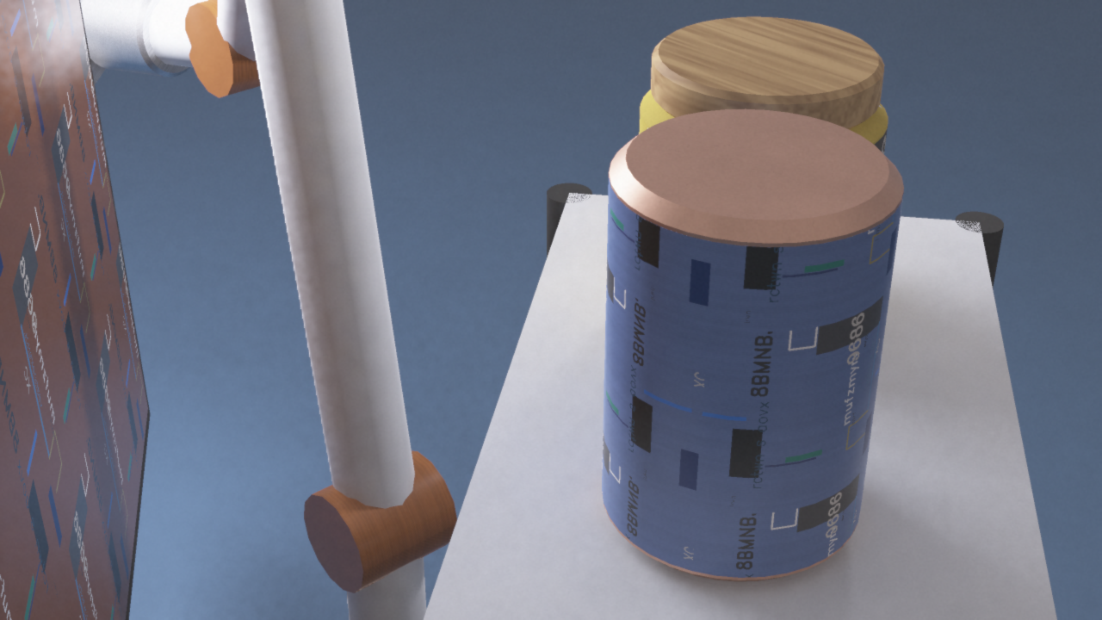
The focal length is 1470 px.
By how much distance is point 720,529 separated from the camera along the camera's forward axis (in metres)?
0.384

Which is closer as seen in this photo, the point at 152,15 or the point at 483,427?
the point at 152,15

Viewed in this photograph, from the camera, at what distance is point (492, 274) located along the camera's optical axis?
4.719 feet

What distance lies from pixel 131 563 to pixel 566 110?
41.34 inches

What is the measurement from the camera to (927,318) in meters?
0.517

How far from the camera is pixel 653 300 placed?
14.22 inches

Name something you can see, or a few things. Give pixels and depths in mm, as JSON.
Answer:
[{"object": "can", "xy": [744, 337], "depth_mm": 354}]

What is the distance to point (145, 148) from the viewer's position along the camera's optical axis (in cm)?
169.4

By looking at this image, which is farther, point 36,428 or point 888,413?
point 36,428

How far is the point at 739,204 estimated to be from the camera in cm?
34.9

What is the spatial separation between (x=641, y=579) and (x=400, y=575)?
0.474 meters

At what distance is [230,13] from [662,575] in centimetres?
56.4

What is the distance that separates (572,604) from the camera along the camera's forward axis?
0.390 metres

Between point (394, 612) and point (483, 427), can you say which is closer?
point (394, 612)

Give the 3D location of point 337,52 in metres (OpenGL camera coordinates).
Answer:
(-0.106, 0.128, -0.729)

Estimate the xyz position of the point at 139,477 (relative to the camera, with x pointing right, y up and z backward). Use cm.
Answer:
(-25.7, -10.5, -91.8)

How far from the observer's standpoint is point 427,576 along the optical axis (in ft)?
3.464

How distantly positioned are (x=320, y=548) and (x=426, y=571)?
0.218 metres
